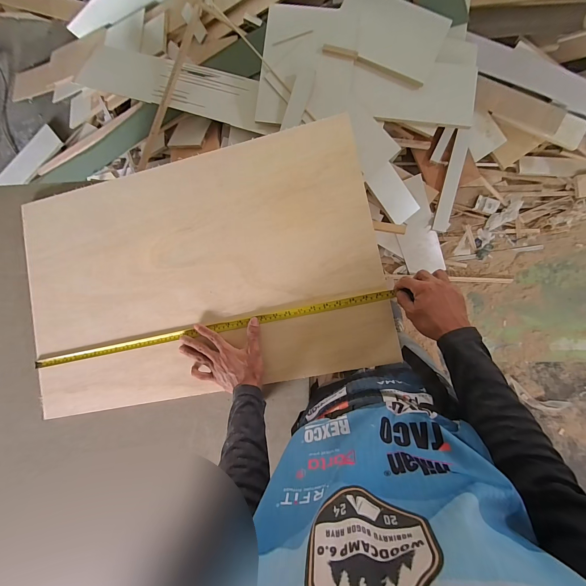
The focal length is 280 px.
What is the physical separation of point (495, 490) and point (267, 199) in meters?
0.551

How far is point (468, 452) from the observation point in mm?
323

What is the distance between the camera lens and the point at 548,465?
1.005 feet

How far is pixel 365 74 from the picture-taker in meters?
0.964

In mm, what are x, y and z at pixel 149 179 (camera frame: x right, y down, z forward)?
(-318, -251, 615)

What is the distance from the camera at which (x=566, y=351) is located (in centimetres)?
115.8

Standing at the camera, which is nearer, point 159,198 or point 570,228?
point 159,198

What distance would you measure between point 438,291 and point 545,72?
50.94 inches

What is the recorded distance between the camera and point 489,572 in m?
0.182

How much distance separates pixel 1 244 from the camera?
2.123ft

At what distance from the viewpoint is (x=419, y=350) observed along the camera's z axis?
0.653 meters

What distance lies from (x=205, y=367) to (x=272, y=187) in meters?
0.392

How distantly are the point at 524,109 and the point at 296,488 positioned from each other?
1.456m

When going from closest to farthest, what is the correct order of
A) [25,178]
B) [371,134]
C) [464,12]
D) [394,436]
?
[394,436]
[371,134]
[464,12]
[25,178]

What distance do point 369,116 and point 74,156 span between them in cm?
148.6

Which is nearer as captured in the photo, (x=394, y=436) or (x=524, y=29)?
(x=394, y=436)

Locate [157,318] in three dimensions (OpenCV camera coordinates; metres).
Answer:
(-0.283, 0.054, 0.579)

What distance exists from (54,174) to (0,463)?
4.391 feet

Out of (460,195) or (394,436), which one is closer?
(394,436)

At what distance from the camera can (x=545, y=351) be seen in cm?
117.2

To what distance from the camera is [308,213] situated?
55.7 cm

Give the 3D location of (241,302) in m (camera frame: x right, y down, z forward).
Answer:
(-0.105, 0.020, 0.566)

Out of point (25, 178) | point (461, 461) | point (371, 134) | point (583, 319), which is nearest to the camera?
point (461, 461)
